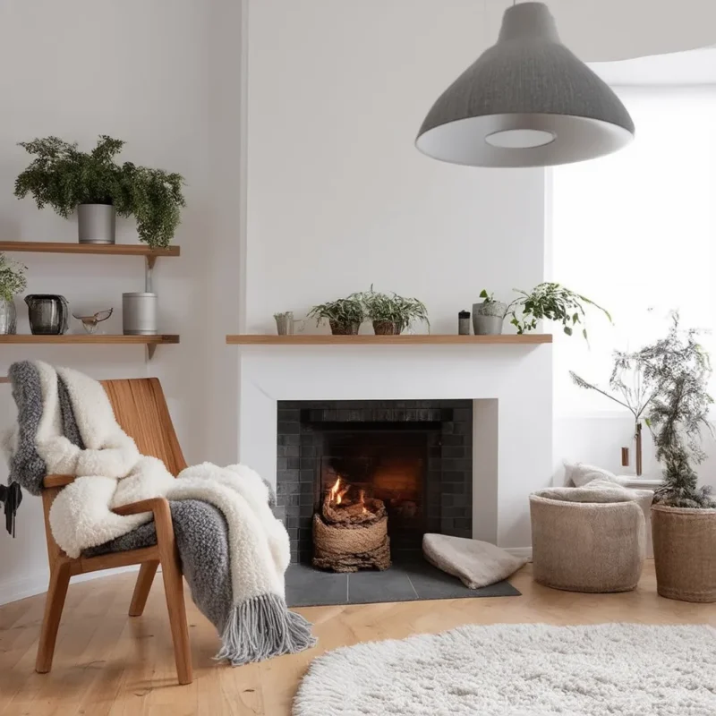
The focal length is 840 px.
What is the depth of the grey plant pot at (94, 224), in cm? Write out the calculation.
Edge pixels: (96, 203), (97, 244)
Actual size: about 17.7 cm
Size in pixels = sqrt((97 - 96)^2 + (244 - 203)^2) = 41 px
Distance from the camera = focal length * actual size / size in pixels = 840 * 17.7 / 41 = 362.6 cm
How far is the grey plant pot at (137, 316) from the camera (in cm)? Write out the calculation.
Edge pixels: (139, 292), (139, 334)
Actual size: about 19.2 cm
Size in pixels = 334 - 292 = 42 px
Distance from the camera = focal length * actual size / size in pixels = 840 * 19.2 / 42 = 384.0 cm
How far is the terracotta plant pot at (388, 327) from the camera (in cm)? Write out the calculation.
Edge pixels: (373, 327), (400, 327)
Actual size: about 12.5 cm
Size in pixels = 400 - 373 = 27 px
Distance from the camera = focal length * actual size / size in pixels = 840 * 12.5 / 27 = 388.9 cm
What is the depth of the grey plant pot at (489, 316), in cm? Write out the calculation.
Edge pixels: (471, 315), (505, 315)
Actual size: about 15.8 cm
Size in pixels = 505 - 471 = 34 px
Distance from the camera = focal length * actual size / size in pixels = 840 * 15.8 / 34 = 390.4 cm
